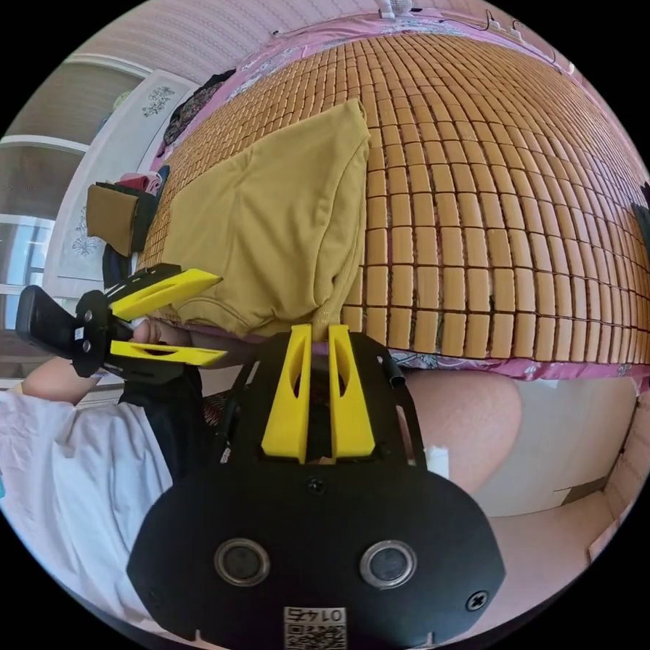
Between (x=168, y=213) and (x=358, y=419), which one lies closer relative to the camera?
(x=358, y=419)

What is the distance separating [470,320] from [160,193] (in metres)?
0.963

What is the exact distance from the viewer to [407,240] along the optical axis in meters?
0.172

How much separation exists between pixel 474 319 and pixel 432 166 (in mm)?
160

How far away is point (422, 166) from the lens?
6.35 inches

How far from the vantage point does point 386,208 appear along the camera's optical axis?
180mm

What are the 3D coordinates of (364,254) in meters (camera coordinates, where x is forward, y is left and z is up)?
(0.190, -0.039, 0.069)

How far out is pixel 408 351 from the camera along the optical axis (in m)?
0.181

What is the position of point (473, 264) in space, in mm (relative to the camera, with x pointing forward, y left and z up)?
(146, -129, 52)

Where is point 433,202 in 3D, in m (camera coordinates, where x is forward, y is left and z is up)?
(0.160, -0.105, 0.117)

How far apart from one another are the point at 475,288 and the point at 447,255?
0.038 meters

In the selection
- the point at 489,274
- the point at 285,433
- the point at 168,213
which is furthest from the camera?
the point at 168,213

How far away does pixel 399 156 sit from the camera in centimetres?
17.2

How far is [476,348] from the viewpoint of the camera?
0.478 feet

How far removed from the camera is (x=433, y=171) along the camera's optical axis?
156mm

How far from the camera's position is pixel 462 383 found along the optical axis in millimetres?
161

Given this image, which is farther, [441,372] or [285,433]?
[441,372]

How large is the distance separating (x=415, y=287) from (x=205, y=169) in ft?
1.833

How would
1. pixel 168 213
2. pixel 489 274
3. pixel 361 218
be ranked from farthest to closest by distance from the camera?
pixel 168 213 > pixel 361 218 > pixel 489 274

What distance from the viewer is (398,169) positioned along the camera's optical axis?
0.173 m

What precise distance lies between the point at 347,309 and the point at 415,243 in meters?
0.090

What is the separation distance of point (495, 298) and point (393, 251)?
10.2 cm

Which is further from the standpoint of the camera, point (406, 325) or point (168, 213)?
point (168, 213)
